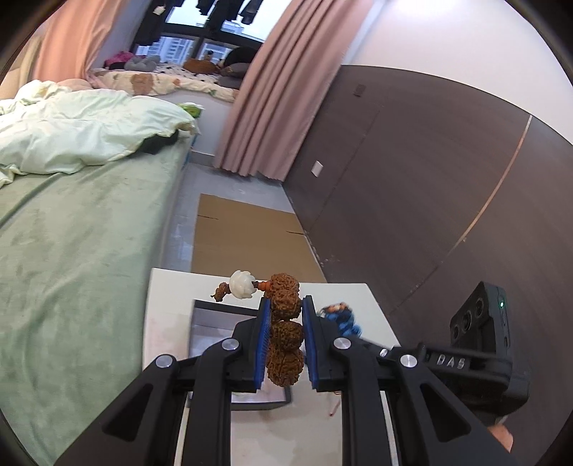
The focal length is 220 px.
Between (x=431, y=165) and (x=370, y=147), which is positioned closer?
(x=431, y=165)

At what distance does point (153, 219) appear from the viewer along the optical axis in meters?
0.385

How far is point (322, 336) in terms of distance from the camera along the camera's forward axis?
0.086 metres

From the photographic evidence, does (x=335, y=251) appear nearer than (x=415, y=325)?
No

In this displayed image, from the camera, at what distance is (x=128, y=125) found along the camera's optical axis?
47.2 centimetres

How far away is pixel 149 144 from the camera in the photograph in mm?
530

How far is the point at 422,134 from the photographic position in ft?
2.345

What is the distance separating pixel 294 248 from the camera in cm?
128.8

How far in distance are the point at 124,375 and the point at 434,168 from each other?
1013 millimetres

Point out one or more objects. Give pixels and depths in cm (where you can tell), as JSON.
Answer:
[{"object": "blue bracelet", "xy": [342, 317]}, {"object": "white table", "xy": [168, 323], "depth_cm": 24.5}, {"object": "green bed", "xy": [71, 251]}, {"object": "white carved bead", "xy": [243, 285], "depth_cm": 14.4}, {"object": "dark open box", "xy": [215, 315], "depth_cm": 24.8}]

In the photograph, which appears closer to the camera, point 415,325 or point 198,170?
point 415,325

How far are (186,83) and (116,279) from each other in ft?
5.123

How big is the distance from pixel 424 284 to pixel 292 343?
0.751 m

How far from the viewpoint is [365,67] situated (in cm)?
102.9

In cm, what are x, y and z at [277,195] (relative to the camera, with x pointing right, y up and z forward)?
(-7.6, 40.2, 172.8)

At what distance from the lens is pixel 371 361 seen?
6.6 centimetres

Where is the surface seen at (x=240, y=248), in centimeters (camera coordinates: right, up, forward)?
(-23.0, -1.7, 109.6)

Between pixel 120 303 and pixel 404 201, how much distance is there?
3.099 ft
